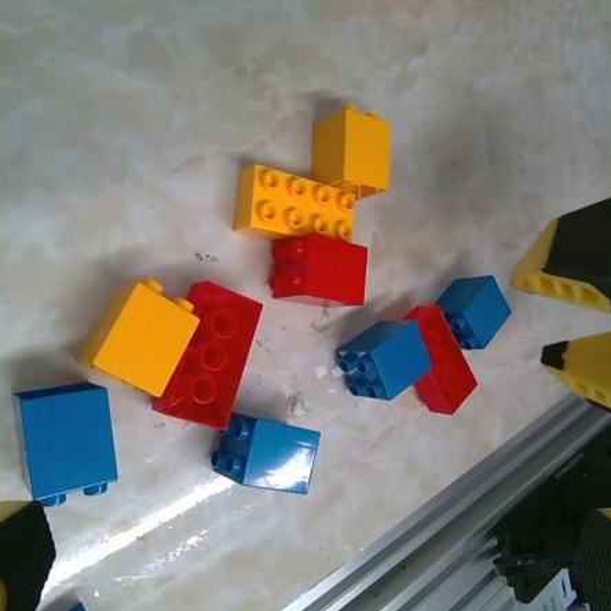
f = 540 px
Leave the rightmost of the two items and take the other. Which one gets taken, the red lego at pixel <198, 395> or the yellow lego at pixel <351, 141>?
A. the yellow lego
B. the red lego
Answer: B
Scanning the picture right to left like Arabic text, which would you reach first, the yellow lego at pixel <351, 141> or the red lego at pixel <198, 395>?
A. the red lego
B. the yellow lego
Answer: B
